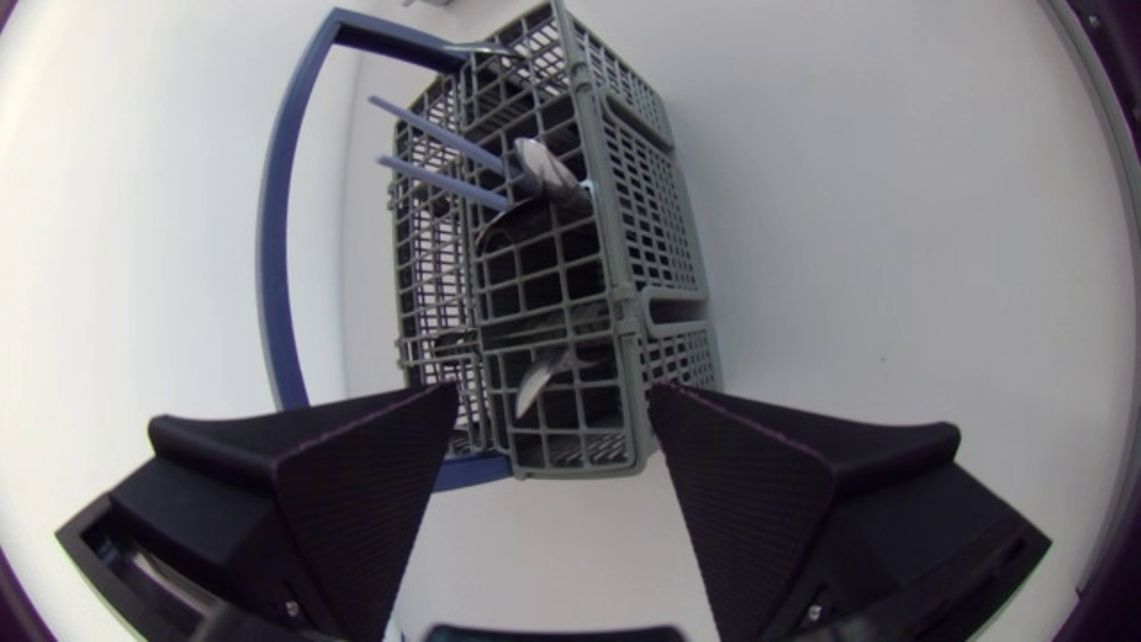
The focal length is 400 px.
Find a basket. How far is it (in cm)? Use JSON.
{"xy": [612, 261], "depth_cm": 14.0}
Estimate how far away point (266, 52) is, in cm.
48.2
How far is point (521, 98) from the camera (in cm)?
17.4
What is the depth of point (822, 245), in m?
0.190
